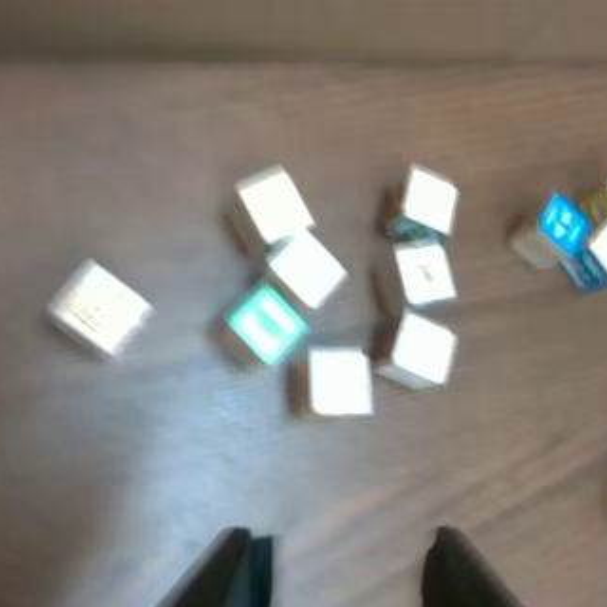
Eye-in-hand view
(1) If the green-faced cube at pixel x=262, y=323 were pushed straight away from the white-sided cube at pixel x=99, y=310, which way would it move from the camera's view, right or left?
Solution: right
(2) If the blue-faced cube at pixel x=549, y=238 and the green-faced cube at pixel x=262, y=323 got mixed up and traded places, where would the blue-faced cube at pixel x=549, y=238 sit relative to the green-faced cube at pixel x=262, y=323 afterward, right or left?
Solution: left
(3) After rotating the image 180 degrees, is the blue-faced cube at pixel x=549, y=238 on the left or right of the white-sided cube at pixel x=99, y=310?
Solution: left
